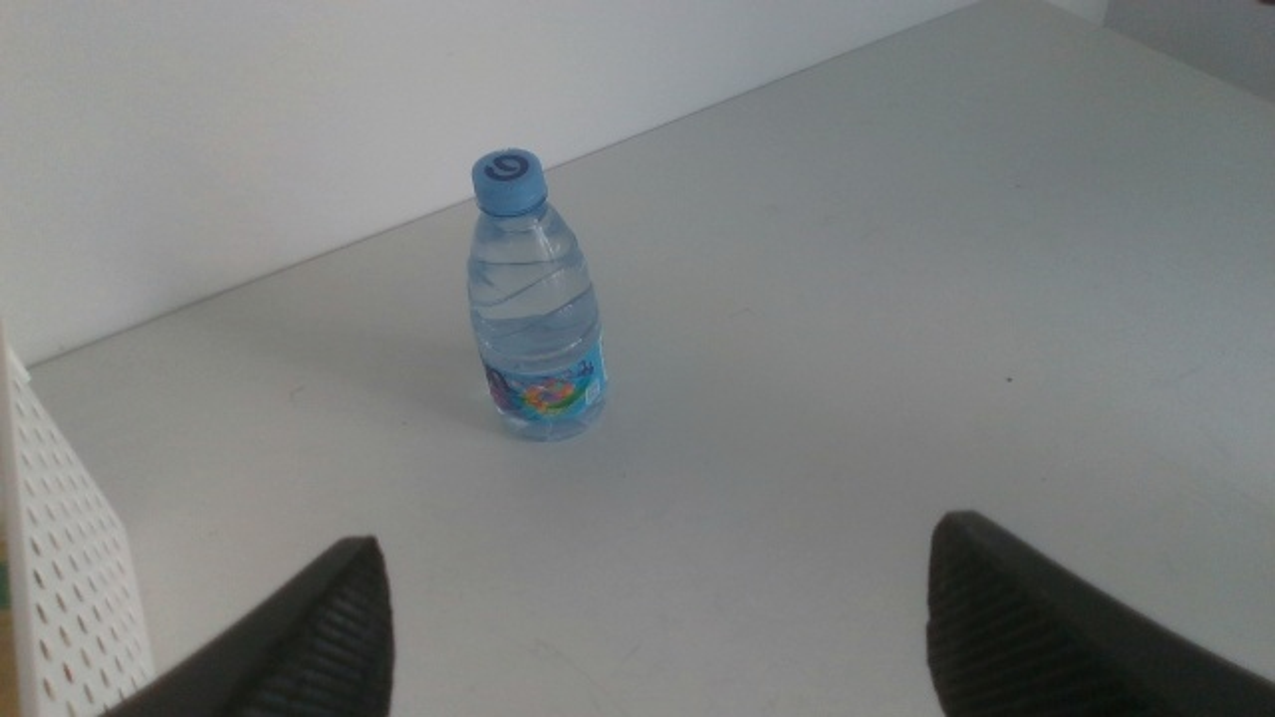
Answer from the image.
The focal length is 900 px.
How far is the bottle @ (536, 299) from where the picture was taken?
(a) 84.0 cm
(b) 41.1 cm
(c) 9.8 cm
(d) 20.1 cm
b
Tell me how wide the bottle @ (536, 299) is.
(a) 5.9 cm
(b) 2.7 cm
a
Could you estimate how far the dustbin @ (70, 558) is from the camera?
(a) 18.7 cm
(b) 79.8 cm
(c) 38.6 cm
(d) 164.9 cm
c
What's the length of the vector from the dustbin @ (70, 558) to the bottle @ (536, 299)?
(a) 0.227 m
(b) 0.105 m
a
